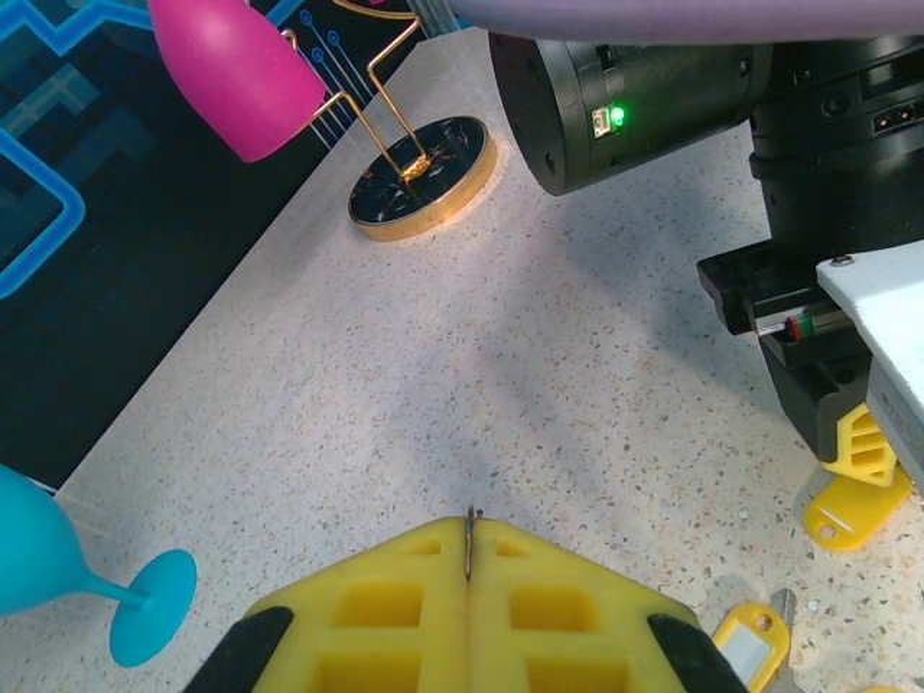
Q: fingertip offset to the blue goblet in gripper frame? Answer in m. Answer: 0.233 to the left, then 0.173 down, then 0.145 forward
if the hand moves 0.04 meters straight ahead, does it still fall short of the yellow-tagged key located at 752,638
(Y/N) Answer: Y
Does the yellow-tagged key located at 752,638 lie on the left-hand or right-hand side of the gripper? Answer: right
